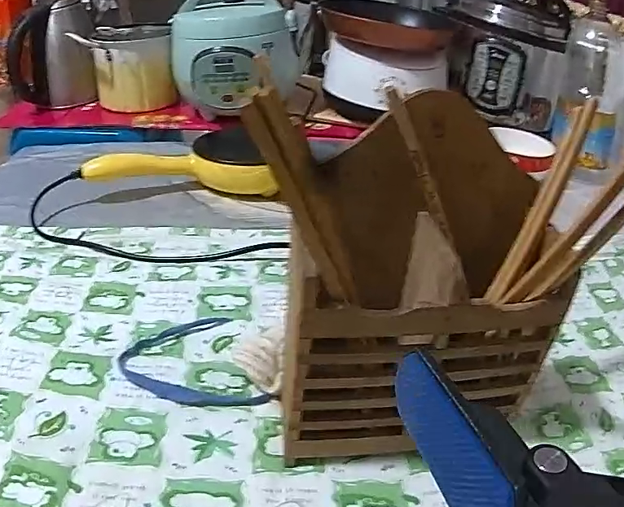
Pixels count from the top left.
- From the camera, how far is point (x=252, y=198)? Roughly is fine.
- 60 cm
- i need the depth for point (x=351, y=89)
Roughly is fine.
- 81 cm
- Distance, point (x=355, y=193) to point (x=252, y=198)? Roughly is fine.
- 36 cm
